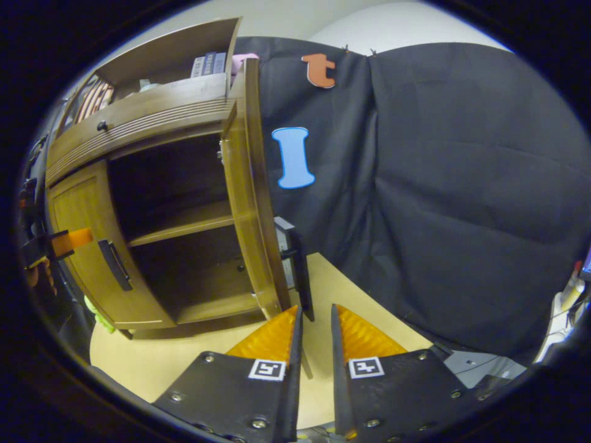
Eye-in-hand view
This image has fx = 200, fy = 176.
**Determine whether the surface at (x=341, y=154) is located at a distance greater than 36 cm from the camera.**
yes

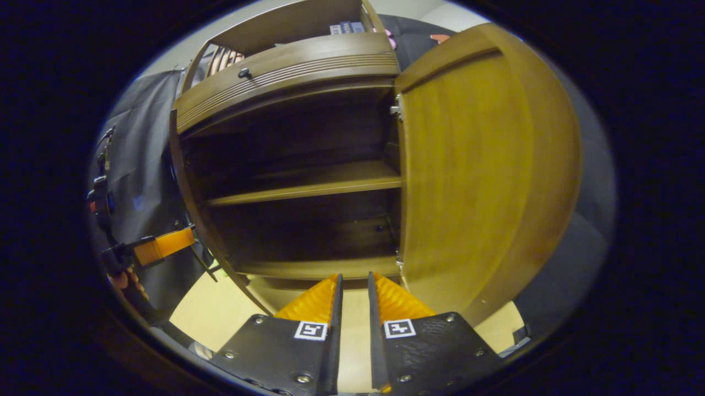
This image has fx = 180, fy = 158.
**Determine whether the surface at (x=296, y=315) is located at a distance greater than 12 cm from the camera.**
no

